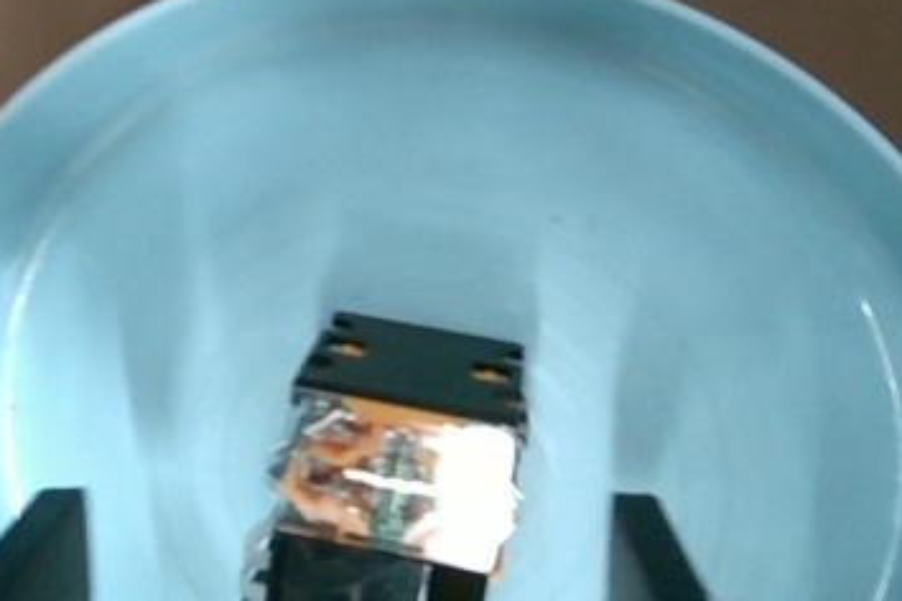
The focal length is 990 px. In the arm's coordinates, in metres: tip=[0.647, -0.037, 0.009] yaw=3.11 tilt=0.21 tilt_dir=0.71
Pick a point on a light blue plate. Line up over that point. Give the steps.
Light blue plate: pixel (454, 148)
Spot straight below the gripper: (348, 557)
Gap right in the image ≈ 0.018 m
Gap up in the image ≈ 0.069 m
Image right, in the arm's axes = (cos(yaw), sin(yaw)) = (cos(3.11), sin(3.11)) = (-1.000, 0.032)
Image up, in the arm's axes = (-sin(yaw), cos(yaw)) = (-0.032, -1.000)
Move = gap right · image right + gap up · image up = 0.018 · (-1.000, 0.032) + 0.069 · (-0.032, -1.000) = (-0.020, -0.068) m
Target = tip + move = (0.647, -0.037) + (-0.020, -0.068) = (0.627, -0.105) m
Length of the move = √((-0.020)² + (-0.068)²) = 0.071 m
Lined up before moving (within 0.02 m)? 0.071 ≥ 0.02, so no
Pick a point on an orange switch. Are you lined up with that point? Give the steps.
Orange switch: pixel (391, 492)
Spot straight below the gripper: (348, 557)
Gap right in the image ≈ 0.011 m
Gap up in the image ≈ 0.023 m
Image right, in the arm's axes = (cos(yaw), sin(yaw)) = (cos(3.11), sin(3.11)) = (-1.000, 0.032)
Image up, in the arm's axes = (-sin(yaw), cos(yaw)) = (-0.032, -1.000)
Move = gap right · image right + gap up · image up = 0.011 · (-1.000, 0.032) + 0.023 · (-0.032, -1.000) = (-0.012, -0.023) m
Target = tip + move = (0.647, -0.037) + (-0.012, -0.023) = (0.635, -0.060) m
Length of the move = √((-0.012)² + (-0.023)²) = 0.026 m
Lined up (within 0.02 m)? 0.026 ≥ 0.02, so no
